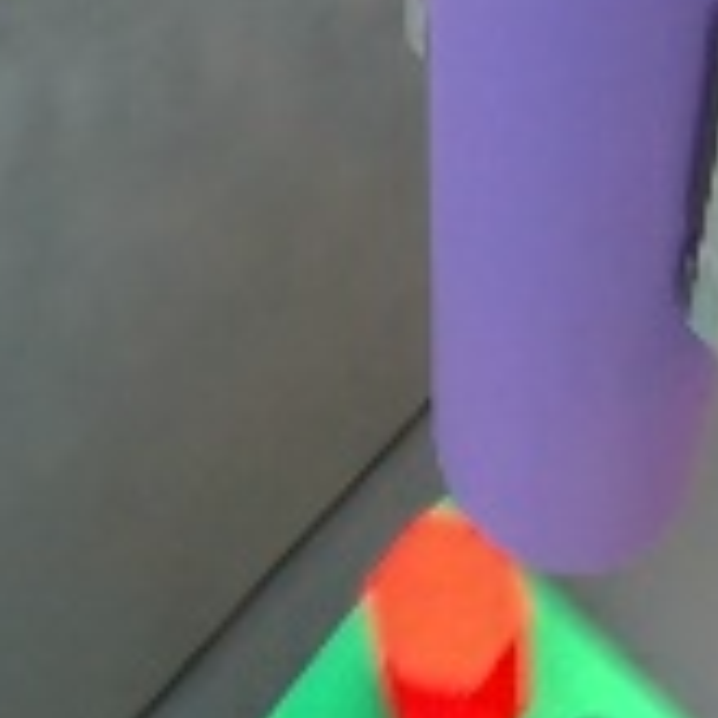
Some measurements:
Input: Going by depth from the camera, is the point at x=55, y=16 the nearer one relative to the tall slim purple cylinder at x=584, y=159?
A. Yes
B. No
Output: B.
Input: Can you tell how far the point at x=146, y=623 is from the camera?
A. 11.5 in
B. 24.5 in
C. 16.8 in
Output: C.
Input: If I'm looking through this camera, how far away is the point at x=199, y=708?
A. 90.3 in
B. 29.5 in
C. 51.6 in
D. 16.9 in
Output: D.
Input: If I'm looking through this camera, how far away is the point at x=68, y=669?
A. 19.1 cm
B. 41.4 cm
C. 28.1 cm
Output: B.
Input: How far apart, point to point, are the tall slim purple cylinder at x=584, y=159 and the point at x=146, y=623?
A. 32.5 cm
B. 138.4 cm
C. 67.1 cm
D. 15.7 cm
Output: A.
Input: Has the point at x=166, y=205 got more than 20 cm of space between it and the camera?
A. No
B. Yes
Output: B.
